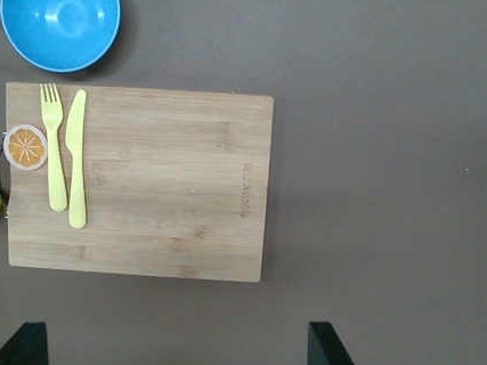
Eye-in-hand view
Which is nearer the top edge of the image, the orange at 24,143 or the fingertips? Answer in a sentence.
The orange at 24,143 is closer to the top edge than the fingertips.
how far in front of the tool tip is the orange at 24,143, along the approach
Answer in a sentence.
The forward distance from the fingertips along the tool axis to the orange at 24,143 is 15.3 inches.
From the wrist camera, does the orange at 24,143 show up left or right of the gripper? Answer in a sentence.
In the photo, the orange at 24,143 is found to the left of the gripper.
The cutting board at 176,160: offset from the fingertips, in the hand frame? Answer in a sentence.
The hand-frame displacement from the fingertips to the cutting board at 176,160 is 1.1 inches to the left, 1.3 inches up and 15.2 inches forward.
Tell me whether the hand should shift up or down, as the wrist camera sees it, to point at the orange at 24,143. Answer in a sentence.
To point straight at the orange at 24,143, the robot's hand shifts in its camera picture up.
